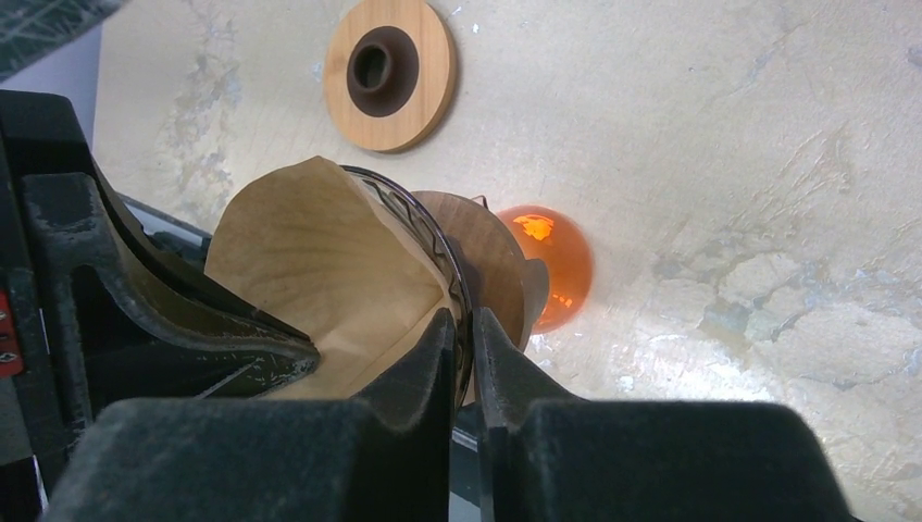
### is the orange vessel near (548, 236) on the gripper's right side
True or false?
true

### How far forward is the wooden disc near (388, 133), measured from the fingertips along where the gripper points?
231 mm

### Is the gripper's aim off the brown paper coffee filter near (312, 252) by no more than 30 mm? True or false?
false

### The wooden disc near (388, 133): left or right of the hand?
left

